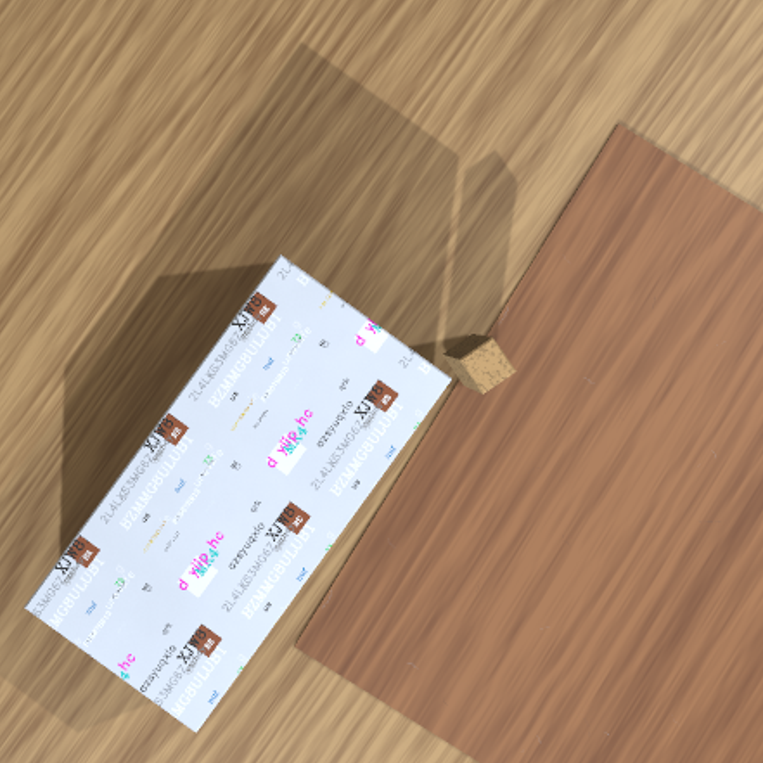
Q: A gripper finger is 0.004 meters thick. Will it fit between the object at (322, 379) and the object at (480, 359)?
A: yes
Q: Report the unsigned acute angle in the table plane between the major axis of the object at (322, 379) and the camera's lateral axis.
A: roughly 54°
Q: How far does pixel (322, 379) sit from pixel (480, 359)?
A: roughly 0.068 meters
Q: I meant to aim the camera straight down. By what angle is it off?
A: roughly 6°
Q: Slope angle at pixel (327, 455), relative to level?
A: roughly 0°
